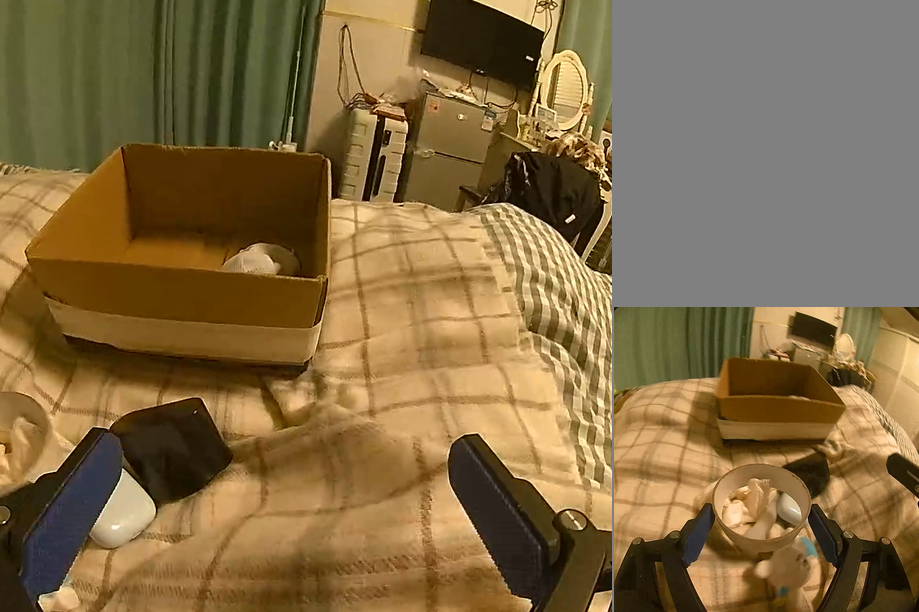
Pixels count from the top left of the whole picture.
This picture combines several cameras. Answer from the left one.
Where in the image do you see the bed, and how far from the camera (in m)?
(415,466), 0.164 m

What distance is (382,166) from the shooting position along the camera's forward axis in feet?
6.027

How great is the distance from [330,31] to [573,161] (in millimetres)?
1466

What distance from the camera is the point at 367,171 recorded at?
1.860 meters

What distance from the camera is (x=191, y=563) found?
0.150 metres

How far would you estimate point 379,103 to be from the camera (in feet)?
5.988

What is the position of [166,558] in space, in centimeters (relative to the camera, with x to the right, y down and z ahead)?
(-6.9, 12.7, 15.9)

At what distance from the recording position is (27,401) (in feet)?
0.584

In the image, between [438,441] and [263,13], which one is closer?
[438,441]

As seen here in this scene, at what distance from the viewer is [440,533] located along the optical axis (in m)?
0.126

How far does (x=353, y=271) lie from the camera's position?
1.248 ft

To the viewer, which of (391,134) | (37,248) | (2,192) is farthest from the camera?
(391,134)

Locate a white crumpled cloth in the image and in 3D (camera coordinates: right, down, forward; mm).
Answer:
(262,259), at (-35, -38, 317)

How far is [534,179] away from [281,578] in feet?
4.708

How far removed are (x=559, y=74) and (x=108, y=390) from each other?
2.705 metres

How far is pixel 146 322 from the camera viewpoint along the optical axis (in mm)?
265

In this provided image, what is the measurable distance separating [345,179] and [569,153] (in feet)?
3.578

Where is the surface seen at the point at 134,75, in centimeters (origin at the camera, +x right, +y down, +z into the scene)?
(-89.1, -124.3, 168.3)

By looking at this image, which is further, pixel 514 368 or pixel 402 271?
pixel 402 271
